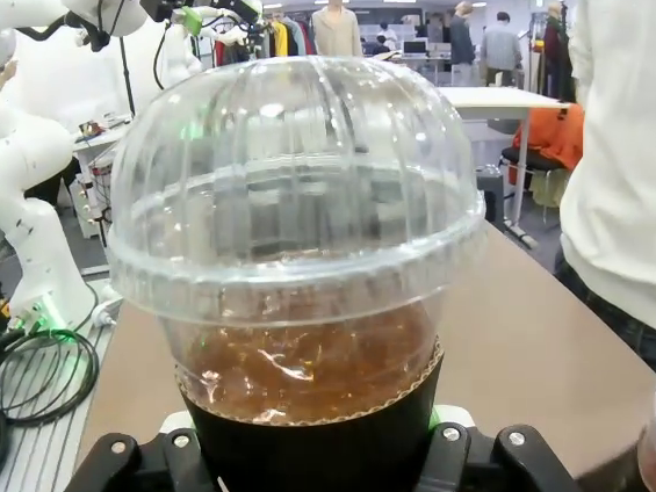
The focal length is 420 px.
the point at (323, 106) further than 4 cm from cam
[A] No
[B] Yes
[B] Yes

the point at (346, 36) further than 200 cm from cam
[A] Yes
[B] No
[A] Yes

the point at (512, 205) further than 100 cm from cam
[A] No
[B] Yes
[B] Yes

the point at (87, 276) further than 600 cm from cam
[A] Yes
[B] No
[B] No

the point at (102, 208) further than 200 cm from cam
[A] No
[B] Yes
[B] Yes

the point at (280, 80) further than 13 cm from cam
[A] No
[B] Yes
[A] No

